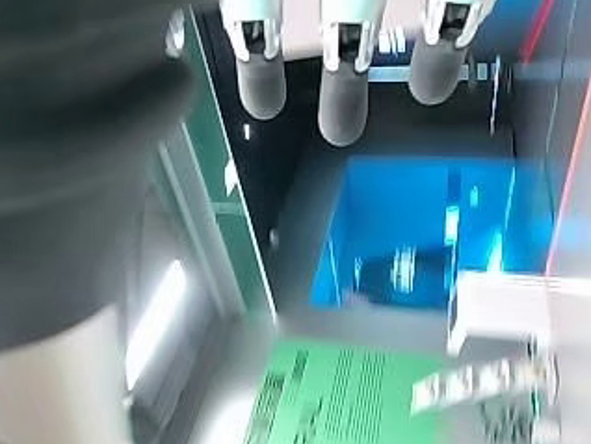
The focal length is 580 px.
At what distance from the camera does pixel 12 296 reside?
0.062 meters

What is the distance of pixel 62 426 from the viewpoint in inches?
2.73

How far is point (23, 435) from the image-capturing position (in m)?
0.068

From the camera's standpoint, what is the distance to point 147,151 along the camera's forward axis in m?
0.066

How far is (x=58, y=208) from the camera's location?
0.060 meters

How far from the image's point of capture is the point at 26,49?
0.054 metres

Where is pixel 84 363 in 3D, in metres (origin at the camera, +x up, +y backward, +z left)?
(-0.017, -0.068, 0.025)

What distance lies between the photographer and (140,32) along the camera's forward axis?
0.207ft

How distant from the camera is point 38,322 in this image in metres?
0.064

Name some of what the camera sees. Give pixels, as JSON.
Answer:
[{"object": "blue panel", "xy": [415, 242]}]

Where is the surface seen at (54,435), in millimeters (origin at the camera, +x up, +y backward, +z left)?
(-26, -69, 29)
